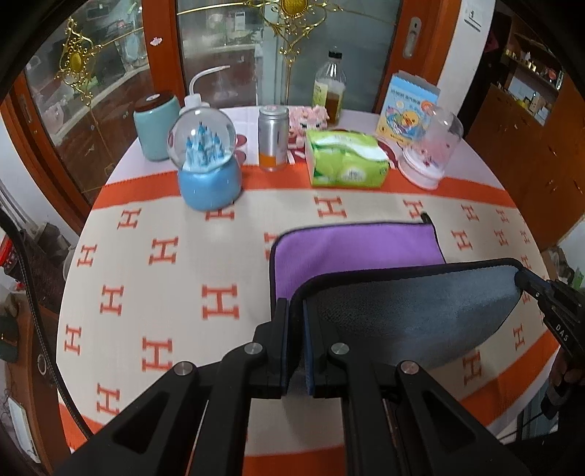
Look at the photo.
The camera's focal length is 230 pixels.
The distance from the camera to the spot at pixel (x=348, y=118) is 55.5 cm.
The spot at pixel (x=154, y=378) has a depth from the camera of 20.3 cm.
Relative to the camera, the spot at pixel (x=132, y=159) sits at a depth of 41.1 cm.
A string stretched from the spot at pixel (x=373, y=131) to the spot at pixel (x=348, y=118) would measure 8.8 cm.
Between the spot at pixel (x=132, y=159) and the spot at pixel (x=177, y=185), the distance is 20.5 cm.
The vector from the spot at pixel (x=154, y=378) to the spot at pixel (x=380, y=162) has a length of 45.9 cm.
